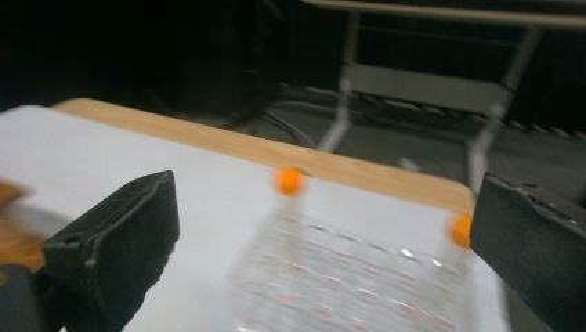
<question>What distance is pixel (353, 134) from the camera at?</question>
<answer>177.4 centimeters.</answer>
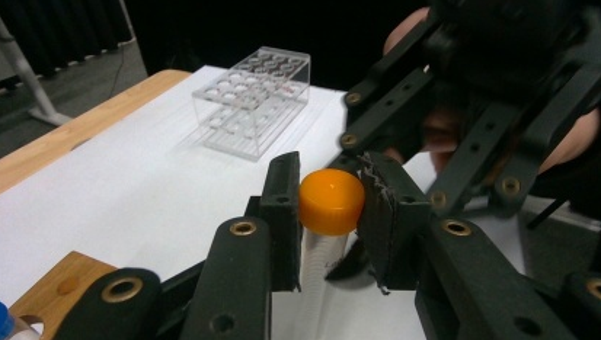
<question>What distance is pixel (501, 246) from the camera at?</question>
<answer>28.8 centimeters.</answer>
